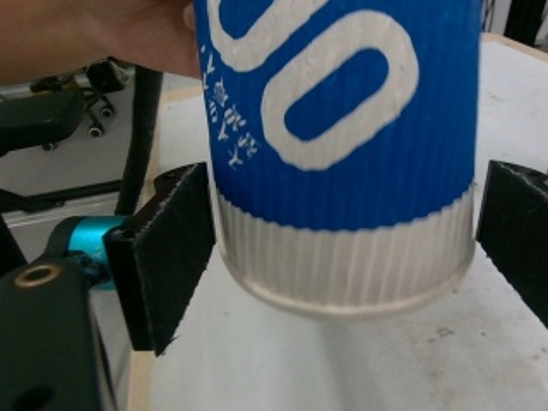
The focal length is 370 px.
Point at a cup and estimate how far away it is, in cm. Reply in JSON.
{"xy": [339, 79], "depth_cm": 8.0}
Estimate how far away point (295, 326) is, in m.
0.220
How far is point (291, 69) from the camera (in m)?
0.081
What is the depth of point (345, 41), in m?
0.077
